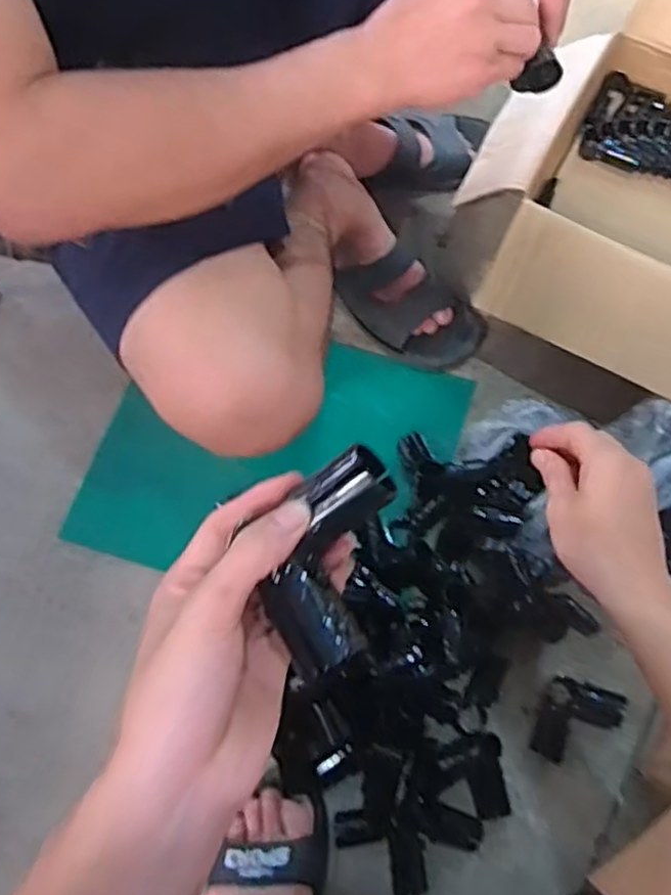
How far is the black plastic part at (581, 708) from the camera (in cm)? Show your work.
Opposite edges: (582, 681), (557, 764)
Real size ≈ 8.9 cm
Size in pixels = sqrt((582 - 557)^2 + (764 - 681)^2) = 87 px
Focal length ≈ 750 px
Distance from the camera = focal length * real size / size in pixels = 750 * 8.9 / 87 = 76.7 cm
